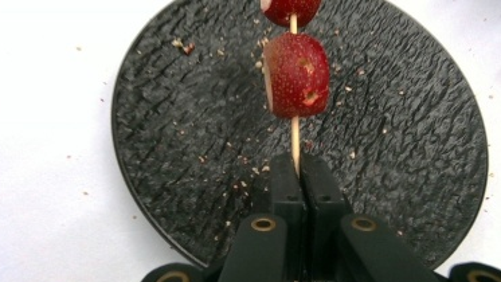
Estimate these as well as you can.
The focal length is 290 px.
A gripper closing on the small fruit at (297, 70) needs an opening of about 0.021 m.
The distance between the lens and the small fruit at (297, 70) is 0.094 m.
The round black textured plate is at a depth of 0.175 m.
